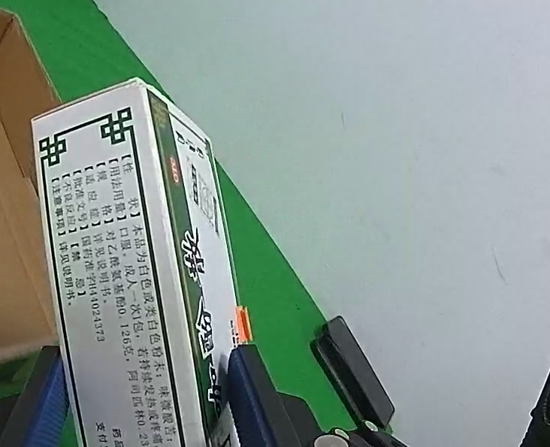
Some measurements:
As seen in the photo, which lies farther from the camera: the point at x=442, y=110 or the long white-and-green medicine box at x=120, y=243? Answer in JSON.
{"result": "point at x=442, y=110"}
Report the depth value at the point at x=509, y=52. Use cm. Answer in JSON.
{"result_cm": 57.3}
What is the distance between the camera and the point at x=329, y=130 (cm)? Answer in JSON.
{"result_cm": 68.1}
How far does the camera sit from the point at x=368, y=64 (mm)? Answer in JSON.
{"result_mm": 652}
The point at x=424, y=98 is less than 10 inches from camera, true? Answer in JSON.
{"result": false}
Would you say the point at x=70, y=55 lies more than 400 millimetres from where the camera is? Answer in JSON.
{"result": true}
